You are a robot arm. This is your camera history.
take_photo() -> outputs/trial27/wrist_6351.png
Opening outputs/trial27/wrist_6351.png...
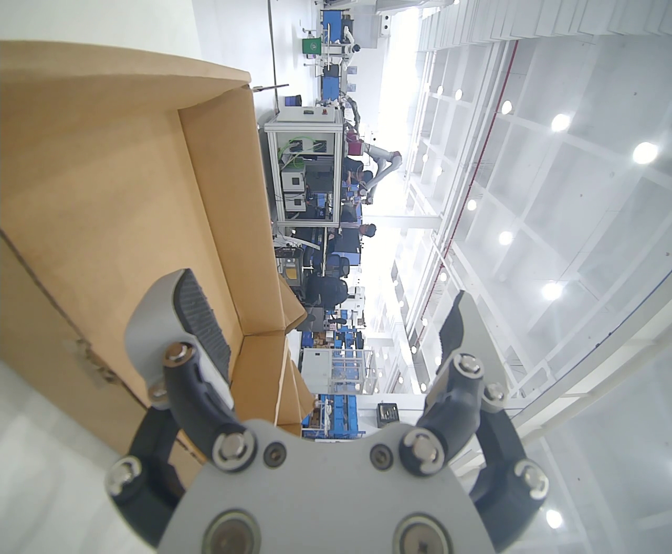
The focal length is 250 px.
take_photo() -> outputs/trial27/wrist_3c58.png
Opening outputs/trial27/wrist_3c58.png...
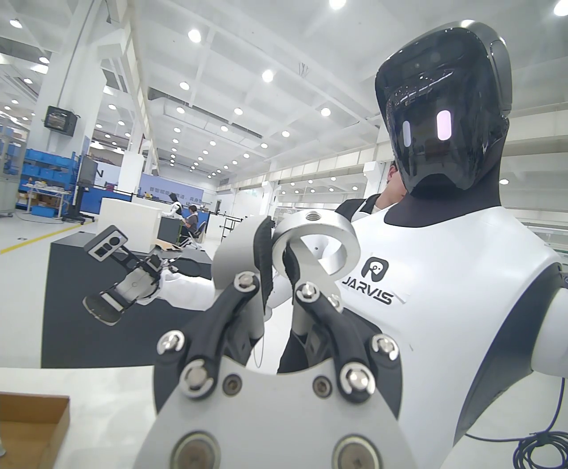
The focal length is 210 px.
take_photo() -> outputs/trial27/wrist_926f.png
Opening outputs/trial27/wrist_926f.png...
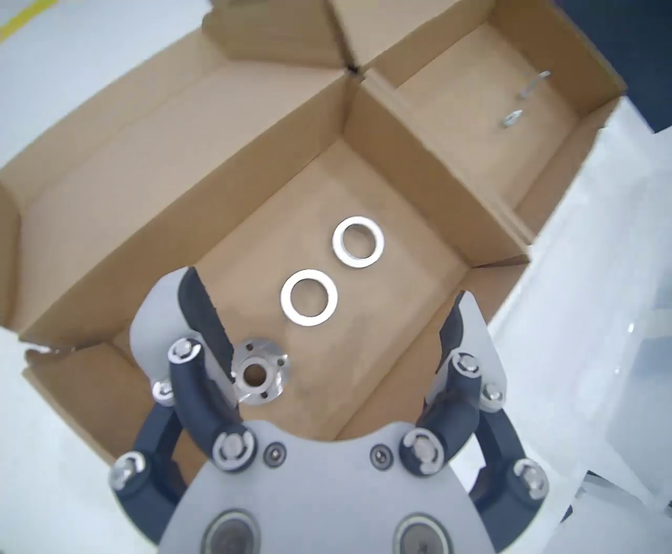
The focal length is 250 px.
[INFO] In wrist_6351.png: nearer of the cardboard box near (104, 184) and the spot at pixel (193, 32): The cardboard box near (104, 184).
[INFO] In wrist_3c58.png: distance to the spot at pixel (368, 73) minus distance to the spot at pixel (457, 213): 3.6 meters.
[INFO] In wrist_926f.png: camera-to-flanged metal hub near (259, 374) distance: 0.2 meters.
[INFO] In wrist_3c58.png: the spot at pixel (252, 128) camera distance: 6.6 meters.
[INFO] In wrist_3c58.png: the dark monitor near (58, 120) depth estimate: 4.4 meters.
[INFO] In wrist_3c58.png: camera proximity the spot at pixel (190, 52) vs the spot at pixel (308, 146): The spot at pixel (190, 52).
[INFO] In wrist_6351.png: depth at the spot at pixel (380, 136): 4.9 meters.
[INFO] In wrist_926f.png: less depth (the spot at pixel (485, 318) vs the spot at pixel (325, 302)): The spot at pixel (485, 318).
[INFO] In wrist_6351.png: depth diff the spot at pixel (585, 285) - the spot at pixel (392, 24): -2.1 meters.
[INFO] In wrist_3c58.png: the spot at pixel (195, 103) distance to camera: 6.0 meters.
